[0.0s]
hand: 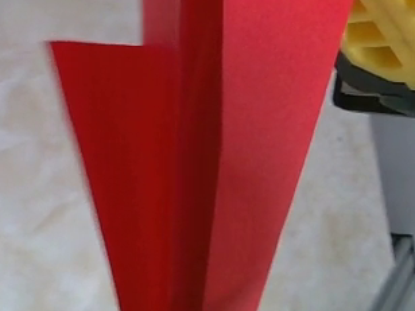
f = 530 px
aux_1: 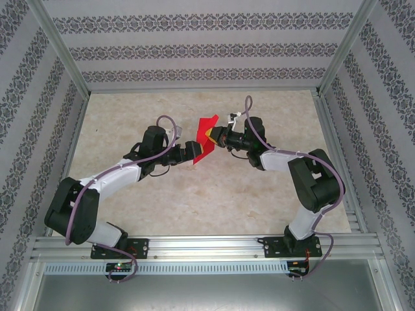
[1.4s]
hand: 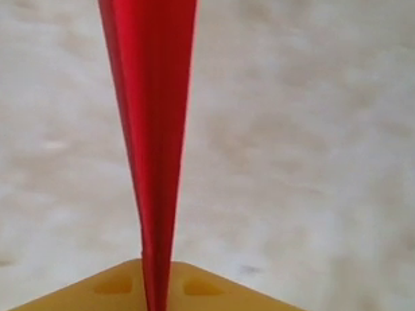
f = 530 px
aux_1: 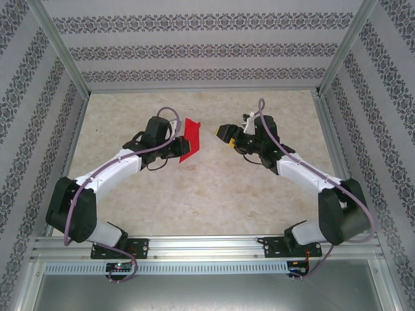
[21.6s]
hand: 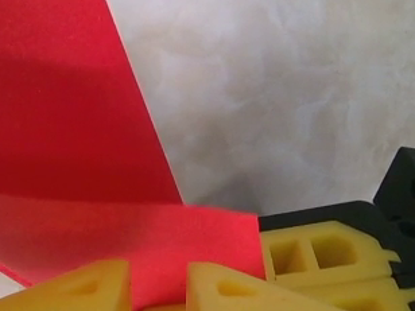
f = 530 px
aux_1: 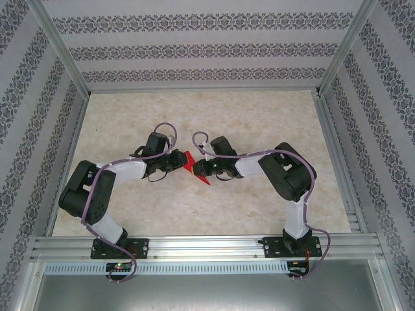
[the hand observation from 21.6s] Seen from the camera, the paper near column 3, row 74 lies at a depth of 0.11 m.
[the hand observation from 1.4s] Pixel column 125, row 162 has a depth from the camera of 0.26 m.
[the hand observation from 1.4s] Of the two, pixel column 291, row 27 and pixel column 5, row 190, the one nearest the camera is pixel column 5, row 190.
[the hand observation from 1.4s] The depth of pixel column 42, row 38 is 0.23 m.
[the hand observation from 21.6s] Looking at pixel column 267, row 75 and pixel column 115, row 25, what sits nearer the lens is pixel column 115, row 25.
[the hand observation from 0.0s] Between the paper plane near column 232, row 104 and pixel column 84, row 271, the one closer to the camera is the paper plane near column 232, row 104.
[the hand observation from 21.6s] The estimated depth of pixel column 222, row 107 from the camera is 0.17 m.
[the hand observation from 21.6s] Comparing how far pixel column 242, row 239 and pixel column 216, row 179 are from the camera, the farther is pixel column 216, row 179.
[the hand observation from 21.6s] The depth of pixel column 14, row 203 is 0.11 m.
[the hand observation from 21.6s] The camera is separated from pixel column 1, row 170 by 0.11 m.
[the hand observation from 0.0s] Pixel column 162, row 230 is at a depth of 0.09 m.
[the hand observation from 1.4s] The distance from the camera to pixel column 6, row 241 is 0.22 m.
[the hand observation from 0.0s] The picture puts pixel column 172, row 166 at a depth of 0.09 m.
